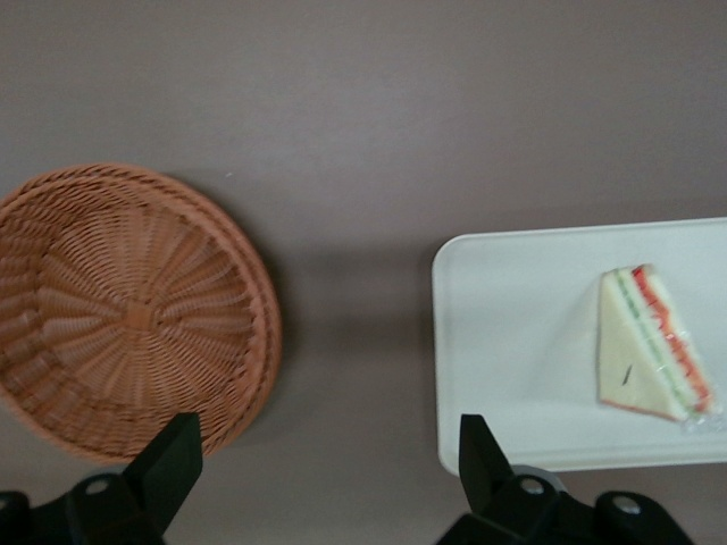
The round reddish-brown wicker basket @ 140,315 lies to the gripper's left.
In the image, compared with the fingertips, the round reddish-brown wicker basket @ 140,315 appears higher.
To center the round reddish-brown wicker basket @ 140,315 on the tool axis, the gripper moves 21 cm left and 3 cm down.
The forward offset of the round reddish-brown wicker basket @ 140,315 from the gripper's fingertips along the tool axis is 27 cm.
